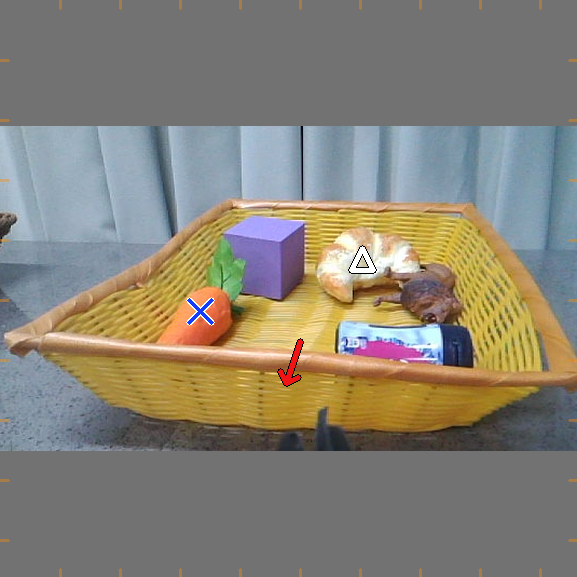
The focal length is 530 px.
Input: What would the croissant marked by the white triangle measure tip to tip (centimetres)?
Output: I'd put the croissant marked by the white triangle at 9.4 cm.
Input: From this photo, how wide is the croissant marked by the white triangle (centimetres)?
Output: 6.1 cm, roughly.
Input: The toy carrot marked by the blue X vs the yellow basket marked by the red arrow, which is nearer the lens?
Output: The yellow basket, I think.
